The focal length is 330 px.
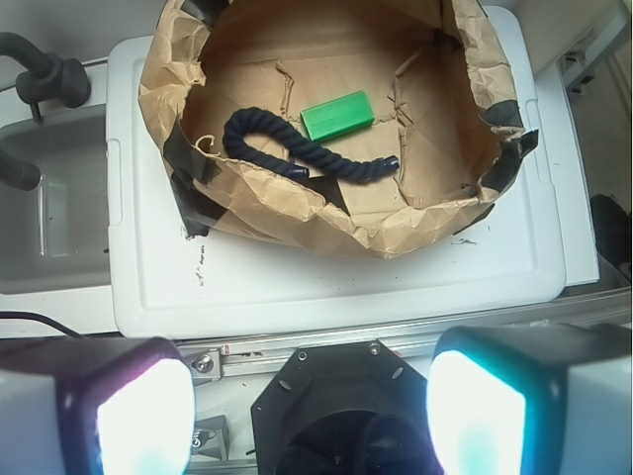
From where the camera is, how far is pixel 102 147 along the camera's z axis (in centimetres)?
31.7

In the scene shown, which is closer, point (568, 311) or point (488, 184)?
point (488, 184)

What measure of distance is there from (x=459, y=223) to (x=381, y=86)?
0.562 feet

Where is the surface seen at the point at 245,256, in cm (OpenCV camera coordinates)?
(-4.8, 1.3, 28.7)

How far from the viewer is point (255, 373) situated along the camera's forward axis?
280 millimetres

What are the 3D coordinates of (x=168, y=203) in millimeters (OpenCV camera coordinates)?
(-120, -35, 294)

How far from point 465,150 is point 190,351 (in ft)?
0.973

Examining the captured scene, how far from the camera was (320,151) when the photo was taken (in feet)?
0.898

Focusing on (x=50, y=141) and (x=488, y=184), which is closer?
(x=488, y=184)

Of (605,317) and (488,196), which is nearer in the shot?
(488,196)

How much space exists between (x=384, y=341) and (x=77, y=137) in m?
0.357

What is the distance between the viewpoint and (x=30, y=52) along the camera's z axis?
10.06 inches

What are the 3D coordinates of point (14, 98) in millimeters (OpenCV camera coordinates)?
(-308, -155, 316)

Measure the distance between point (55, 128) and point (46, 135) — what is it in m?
0.013

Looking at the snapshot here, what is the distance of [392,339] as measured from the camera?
278 millimetres

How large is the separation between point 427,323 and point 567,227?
6.32 inches

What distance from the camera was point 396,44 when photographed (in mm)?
294

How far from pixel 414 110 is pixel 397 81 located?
1.19 inches

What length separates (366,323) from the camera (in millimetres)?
279

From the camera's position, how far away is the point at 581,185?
0.946ft

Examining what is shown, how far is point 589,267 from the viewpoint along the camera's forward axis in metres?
0.281
